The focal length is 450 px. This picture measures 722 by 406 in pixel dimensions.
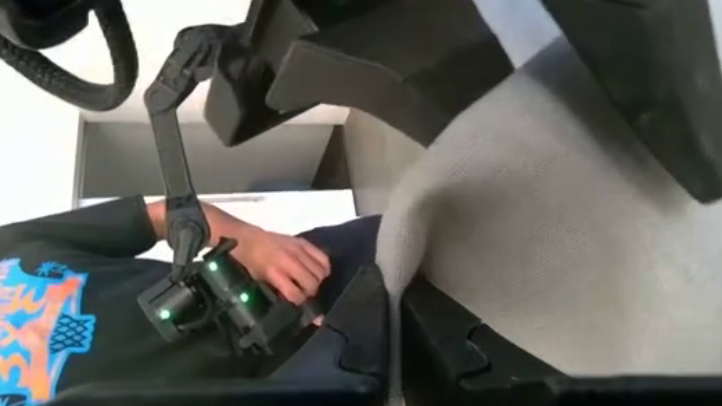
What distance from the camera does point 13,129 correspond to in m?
3.215

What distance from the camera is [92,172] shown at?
11.424ft

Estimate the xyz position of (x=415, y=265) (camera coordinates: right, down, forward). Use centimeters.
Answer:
(1.1, 1.3, 9.7)

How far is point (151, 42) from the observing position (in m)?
2.781

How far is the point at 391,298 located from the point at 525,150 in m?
0.046

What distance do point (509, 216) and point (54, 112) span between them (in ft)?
13.258

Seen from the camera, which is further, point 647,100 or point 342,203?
point 342,203

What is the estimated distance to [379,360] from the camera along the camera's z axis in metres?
0.064

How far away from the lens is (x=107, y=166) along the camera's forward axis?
3.503 metres

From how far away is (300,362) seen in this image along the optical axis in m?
0.063

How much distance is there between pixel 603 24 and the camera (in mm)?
75

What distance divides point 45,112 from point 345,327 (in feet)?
13.371

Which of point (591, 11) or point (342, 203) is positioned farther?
point (342, 203)

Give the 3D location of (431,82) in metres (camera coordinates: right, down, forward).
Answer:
(0.017, -0.029, 0.109)

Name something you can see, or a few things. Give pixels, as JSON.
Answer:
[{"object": "dark printed shirt", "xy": [25, 330]}]

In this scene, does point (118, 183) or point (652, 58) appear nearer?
point (652, 58)

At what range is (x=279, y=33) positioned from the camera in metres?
0.122

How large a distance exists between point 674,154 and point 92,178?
4.041 m
